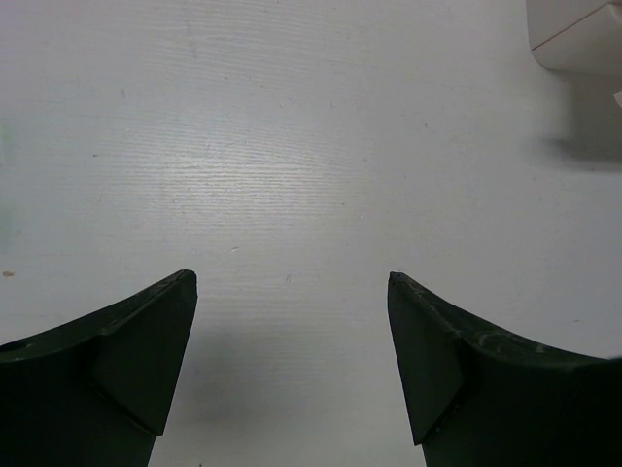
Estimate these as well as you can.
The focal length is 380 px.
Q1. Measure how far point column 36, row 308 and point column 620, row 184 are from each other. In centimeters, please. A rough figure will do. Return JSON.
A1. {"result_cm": 56}

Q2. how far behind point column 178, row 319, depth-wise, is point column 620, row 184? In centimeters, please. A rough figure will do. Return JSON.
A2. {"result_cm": 27}

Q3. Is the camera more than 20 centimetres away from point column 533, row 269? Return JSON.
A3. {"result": true}

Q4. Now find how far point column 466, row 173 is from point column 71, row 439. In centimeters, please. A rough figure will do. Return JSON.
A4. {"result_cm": 36}

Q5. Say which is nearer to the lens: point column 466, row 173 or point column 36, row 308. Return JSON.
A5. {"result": "point column 36, row 308"}

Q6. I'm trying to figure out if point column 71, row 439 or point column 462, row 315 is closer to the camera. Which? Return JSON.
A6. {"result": "point column 71, row 439"}

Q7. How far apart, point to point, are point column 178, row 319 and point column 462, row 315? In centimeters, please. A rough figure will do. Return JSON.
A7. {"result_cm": 9}

